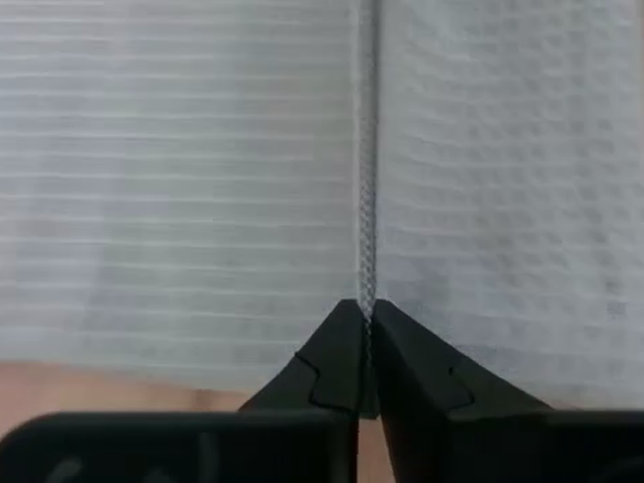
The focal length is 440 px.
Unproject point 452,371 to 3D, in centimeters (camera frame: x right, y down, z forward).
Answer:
(2.0, 2.0, 6.9)

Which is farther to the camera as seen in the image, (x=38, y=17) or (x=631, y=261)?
(x=38, y=17)

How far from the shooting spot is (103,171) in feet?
0.503

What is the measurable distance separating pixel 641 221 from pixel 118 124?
0.183m

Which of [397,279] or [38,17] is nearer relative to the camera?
[397,279]

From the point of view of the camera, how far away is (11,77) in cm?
16.1

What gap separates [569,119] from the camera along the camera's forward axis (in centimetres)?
15.3

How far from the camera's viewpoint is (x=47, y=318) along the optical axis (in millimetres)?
143

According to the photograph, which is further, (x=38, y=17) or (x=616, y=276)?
(x=38, y=17)

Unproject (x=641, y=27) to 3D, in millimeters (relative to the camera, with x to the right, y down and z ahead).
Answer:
(117, -78, 159)

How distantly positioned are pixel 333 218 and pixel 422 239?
3.0 cm

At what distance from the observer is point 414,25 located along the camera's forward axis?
15.9 cm

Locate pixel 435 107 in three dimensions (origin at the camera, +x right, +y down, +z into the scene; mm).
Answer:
(40, -47, 154)

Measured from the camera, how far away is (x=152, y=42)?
0.162m

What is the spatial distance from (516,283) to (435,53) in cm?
8.5

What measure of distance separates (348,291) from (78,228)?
93mm

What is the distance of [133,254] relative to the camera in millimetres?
147

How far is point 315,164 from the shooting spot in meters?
0.153

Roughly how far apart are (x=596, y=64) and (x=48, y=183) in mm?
198

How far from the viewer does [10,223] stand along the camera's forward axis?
0.492 feet

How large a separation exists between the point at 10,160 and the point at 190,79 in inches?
2.72
